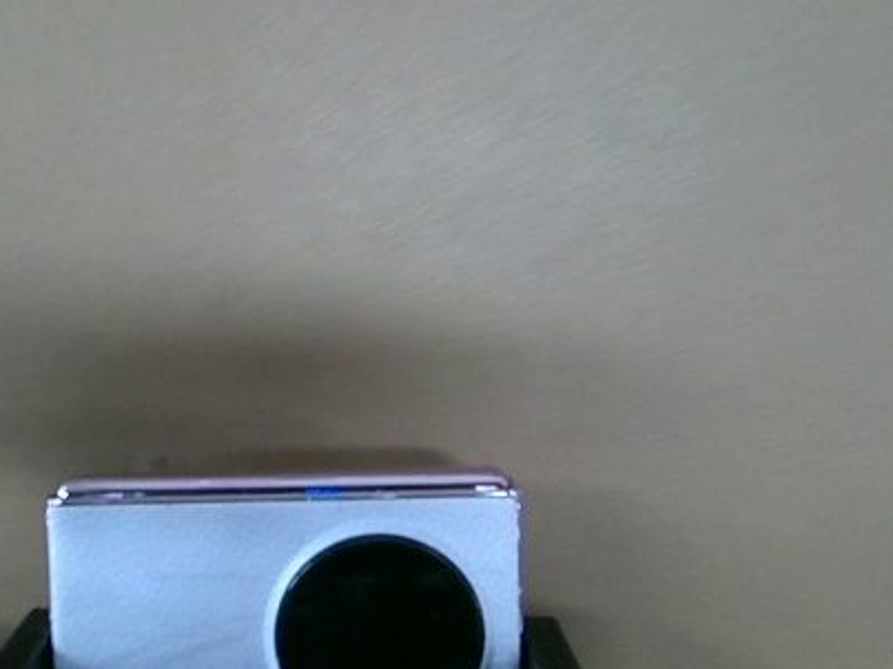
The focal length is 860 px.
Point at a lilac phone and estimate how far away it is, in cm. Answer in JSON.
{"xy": [286, 641], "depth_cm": 12.7}
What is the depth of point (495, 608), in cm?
13.0
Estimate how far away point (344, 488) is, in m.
0.133
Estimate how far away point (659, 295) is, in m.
0.162
